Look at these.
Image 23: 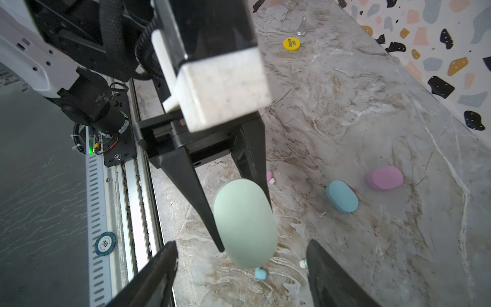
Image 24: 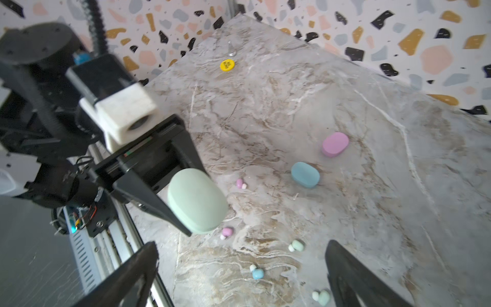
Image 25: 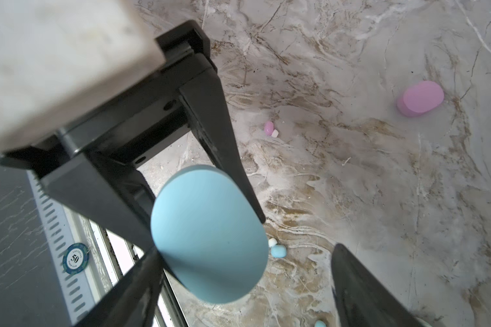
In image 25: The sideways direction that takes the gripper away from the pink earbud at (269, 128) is left.
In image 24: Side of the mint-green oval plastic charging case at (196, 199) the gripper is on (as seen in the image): right
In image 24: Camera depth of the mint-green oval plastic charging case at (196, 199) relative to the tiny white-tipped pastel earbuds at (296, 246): closer.
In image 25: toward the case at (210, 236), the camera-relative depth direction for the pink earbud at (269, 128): closer
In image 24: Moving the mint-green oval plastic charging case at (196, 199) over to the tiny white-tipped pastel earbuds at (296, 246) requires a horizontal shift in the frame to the right.
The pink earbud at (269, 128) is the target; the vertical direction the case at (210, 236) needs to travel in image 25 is up.
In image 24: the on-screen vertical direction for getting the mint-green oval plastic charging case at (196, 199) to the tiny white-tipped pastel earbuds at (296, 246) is down
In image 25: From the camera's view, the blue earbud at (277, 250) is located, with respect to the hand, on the right.
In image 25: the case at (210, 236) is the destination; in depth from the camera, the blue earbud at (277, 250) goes closer
